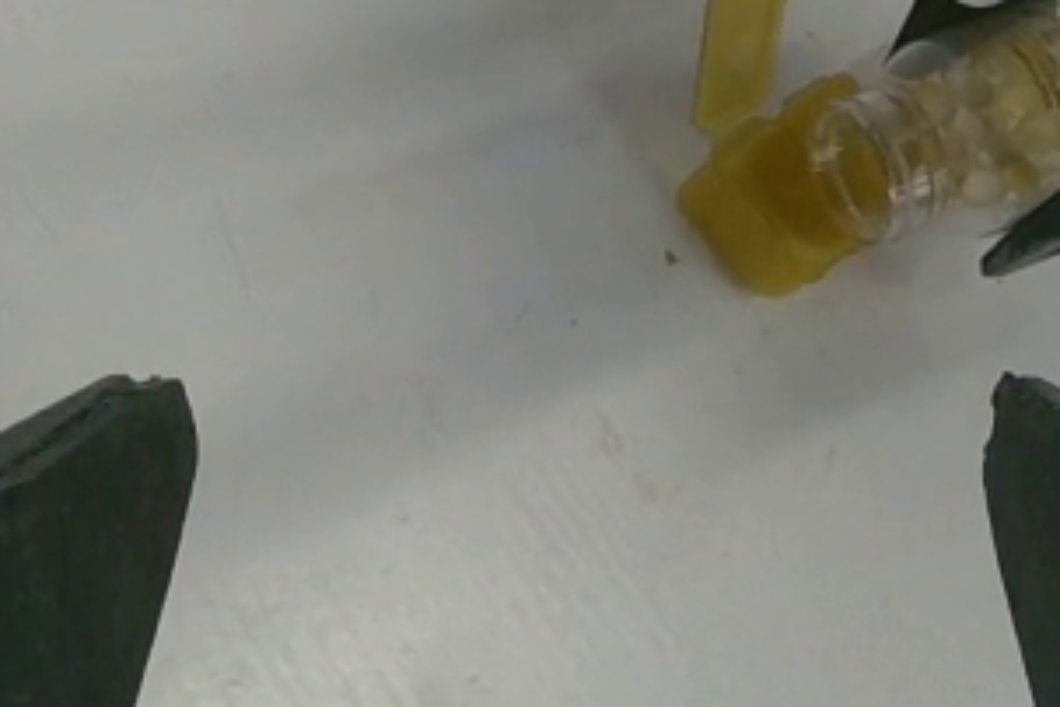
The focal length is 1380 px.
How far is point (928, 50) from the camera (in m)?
0.321
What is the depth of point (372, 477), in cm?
27.0
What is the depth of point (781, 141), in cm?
33.9
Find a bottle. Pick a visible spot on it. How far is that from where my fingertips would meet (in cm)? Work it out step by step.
Where the fingertips would meet: pixel (579, 407), depth ~ 14.9 cm
Bottle: pixel (963, 131), depth ~ 31.5 cm
Ahead = object depth - fingertip depth = 31.5 - 14.9 = 16.6 cm
Right of the fingertips ~ 8.8 cm
Down from the fingertips ~ -4.3 cm
Distance = sqrt(ahead**2 + right**2 + down**2) = sqrt(16.6**2 + 8.8**2 + (-4.3)**2) = 19.3 cm
